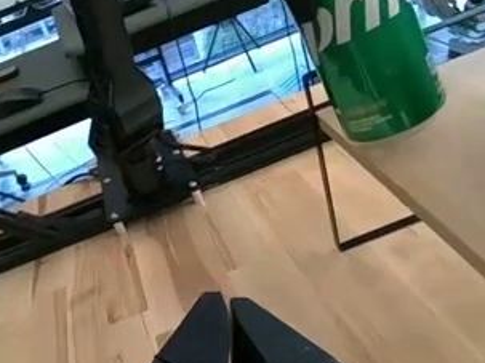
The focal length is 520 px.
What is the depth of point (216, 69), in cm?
354.3
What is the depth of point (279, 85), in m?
3.013
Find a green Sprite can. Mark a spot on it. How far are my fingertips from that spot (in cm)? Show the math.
Where the fingertips would meet: pixel (239, 313), depth ≈ 10.9 cm
Green Sprite can: pixel (365, 39), depth ≈ 29.9 cm
Forward = object depth - fingertip depth = 29.9 - 10.9 = 19.0 cm
Right of the fingertips ≈ 9.1 cm
Down from the fingertips ≈ -12.6 cm
Straight-line distance = sqrt(forward^2 + right^2 + down^2) = sqrt(19.0^2 + 9.1^2 + (-12.6)^2) = 24.5 cm
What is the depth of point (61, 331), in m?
0.542
